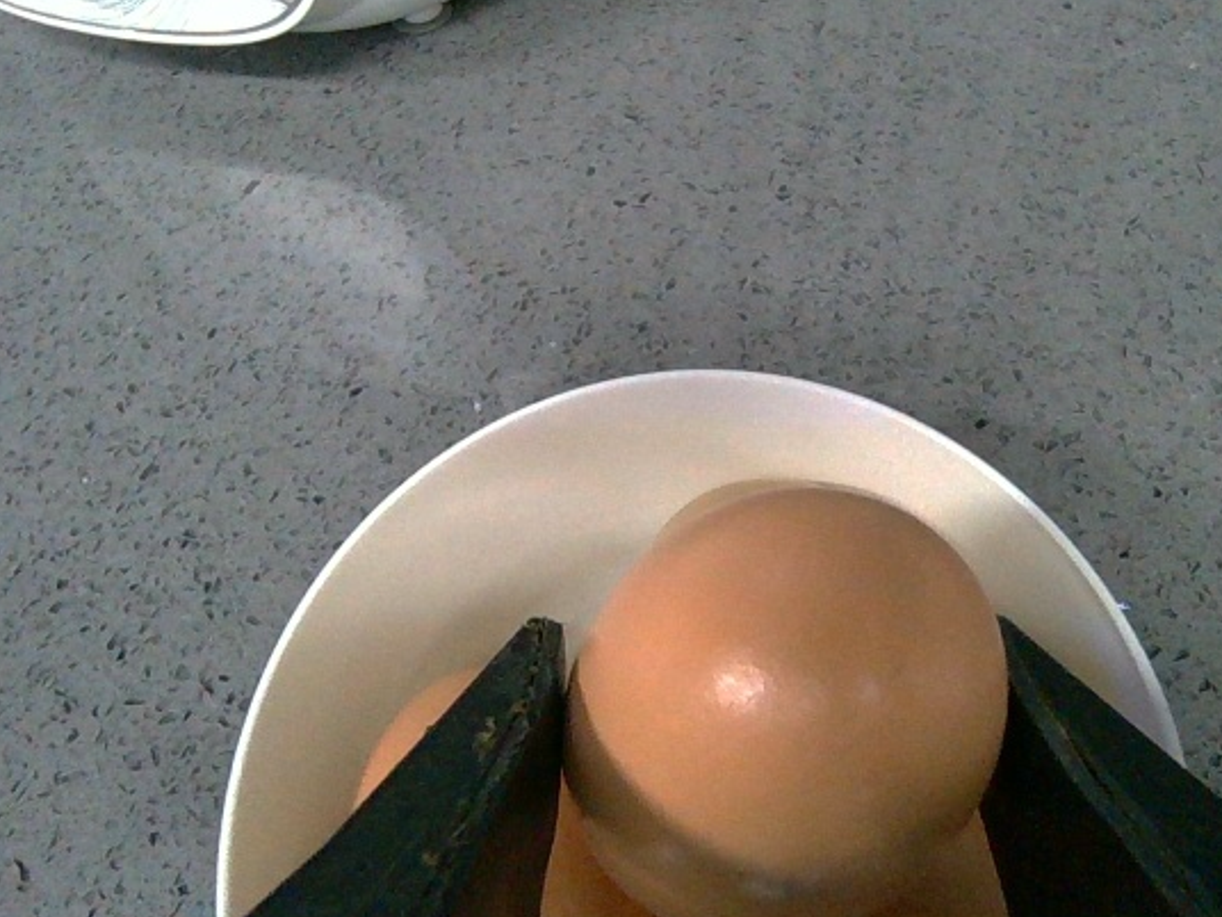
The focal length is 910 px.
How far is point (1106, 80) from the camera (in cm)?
23.9
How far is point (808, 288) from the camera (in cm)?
21.1
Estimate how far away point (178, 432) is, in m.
0.206
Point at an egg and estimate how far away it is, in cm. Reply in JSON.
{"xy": [789, 687], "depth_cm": 7.6}
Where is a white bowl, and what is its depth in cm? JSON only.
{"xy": [520, 523], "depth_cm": 14.7}
